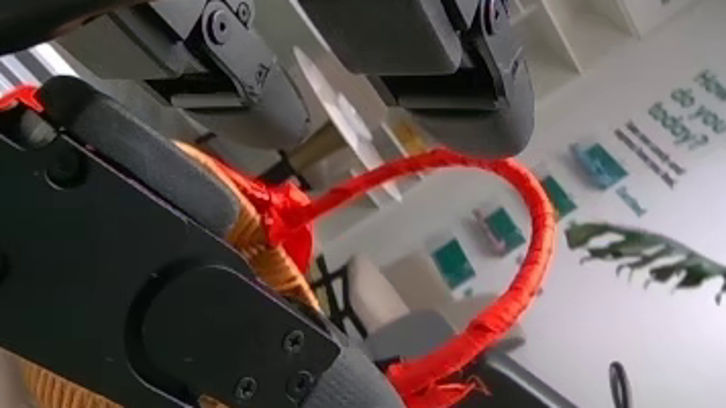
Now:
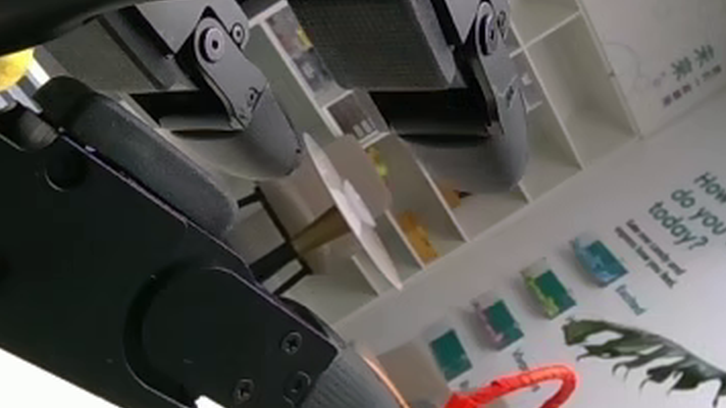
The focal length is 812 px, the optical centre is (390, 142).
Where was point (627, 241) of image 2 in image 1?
[626, 143]
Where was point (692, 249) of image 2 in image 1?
[692, 149]
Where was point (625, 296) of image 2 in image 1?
[626, 198]
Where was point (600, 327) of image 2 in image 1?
[602, 230]
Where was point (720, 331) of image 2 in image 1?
[722, 228]
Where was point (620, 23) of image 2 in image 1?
out of view
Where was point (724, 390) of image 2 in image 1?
out of view
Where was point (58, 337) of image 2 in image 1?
on the gripper
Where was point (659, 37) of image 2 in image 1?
out of view
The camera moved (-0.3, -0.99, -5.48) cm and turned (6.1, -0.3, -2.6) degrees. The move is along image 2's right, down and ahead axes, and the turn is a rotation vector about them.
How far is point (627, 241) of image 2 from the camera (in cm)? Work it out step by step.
In image 1: (626, 143)
Lens distortion: small
With the camera's turn undone = (626, 143) rotated by (-6.1, 0.3, 2.6) degrees = (630, 241)
Shift in x = 630 - 627 = 3 px, too small to triangulate
Depth by eye: about 370.6 cm
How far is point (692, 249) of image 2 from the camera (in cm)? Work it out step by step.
In image 1: (692, 149)
Lens distortion: small
With the camera's turn undone = (692, 149) rotated by (-6.1, 0.3, 2.6) degrees = (697, 250)
Shift in x = 697 - 692 = 5 px, too small to triangulate
Depth by eye: about 349.0 cm
